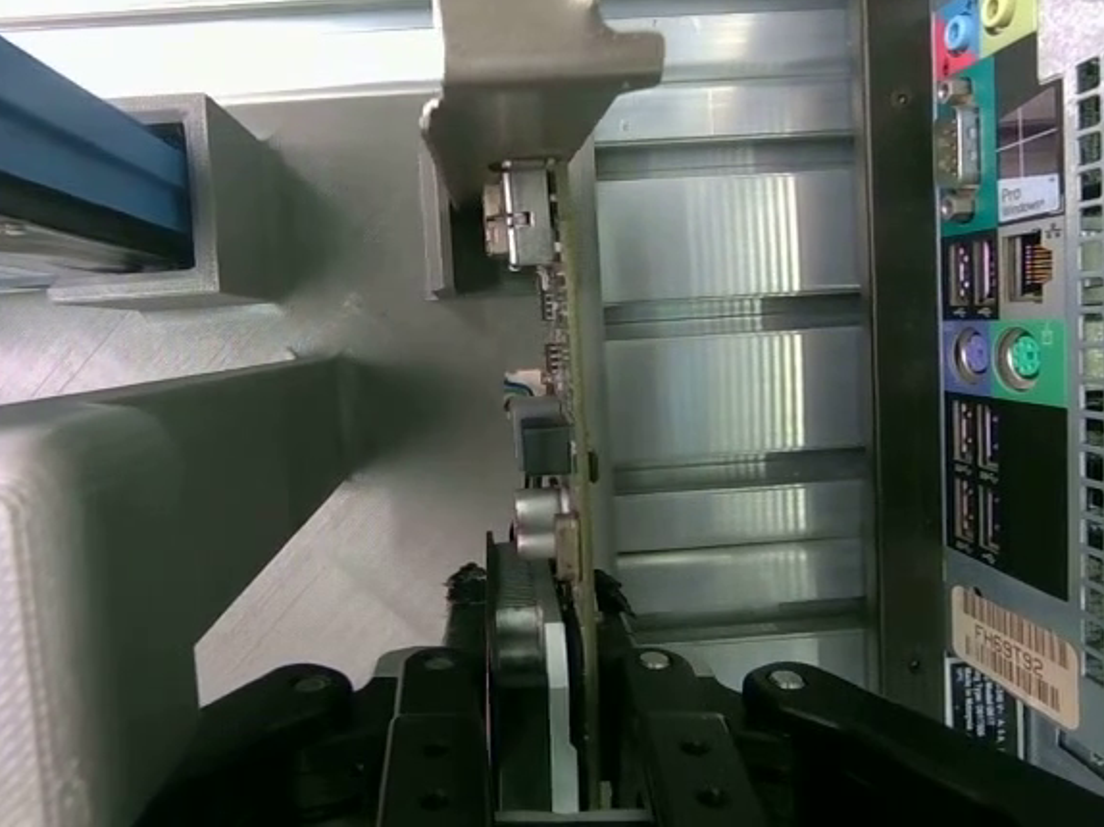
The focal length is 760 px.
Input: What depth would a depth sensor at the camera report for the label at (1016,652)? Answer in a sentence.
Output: Looking through the camera, the label at (1016,652) is about 154 mm away.
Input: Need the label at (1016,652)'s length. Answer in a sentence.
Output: Taking its longest dimension, the label at (1016,652) measures about 32 mm.
